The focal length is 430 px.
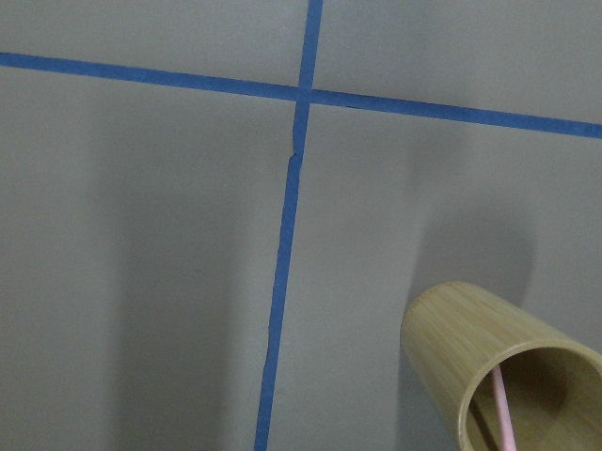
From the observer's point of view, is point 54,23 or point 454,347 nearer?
point 454,347

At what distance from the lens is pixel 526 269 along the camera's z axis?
32.3 cm

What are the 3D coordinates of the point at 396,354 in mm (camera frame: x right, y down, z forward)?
(72, 99, 330)

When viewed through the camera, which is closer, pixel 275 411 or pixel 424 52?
pixel 424 52

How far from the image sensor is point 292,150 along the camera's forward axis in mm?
317

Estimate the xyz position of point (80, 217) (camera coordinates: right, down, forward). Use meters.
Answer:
(-0.164, -0.005, 0.322)

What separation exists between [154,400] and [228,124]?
0.217m

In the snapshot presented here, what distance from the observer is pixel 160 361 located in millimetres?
331

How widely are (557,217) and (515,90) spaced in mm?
98

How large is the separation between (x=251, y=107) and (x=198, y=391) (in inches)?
8.57

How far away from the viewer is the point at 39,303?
1.074 ft

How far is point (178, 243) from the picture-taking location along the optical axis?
0.323m

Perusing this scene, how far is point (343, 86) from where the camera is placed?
0.313 metres

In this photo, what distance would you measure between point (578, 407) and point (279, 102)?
0.855 ft

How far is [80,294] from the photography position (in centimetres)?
32.7

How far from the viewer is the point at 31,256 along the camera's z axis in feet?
1.064

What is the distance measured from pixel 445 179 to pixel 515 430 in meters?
0.168

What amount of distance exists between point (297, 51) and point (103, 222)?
7.44 inches

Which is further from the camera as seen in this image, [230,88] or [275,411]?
[275,411]

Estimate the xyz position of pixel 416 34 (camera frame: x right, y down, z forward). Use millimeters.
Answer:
(81, -135, 310)

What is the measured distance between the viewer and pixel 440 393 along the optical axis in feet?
0.748
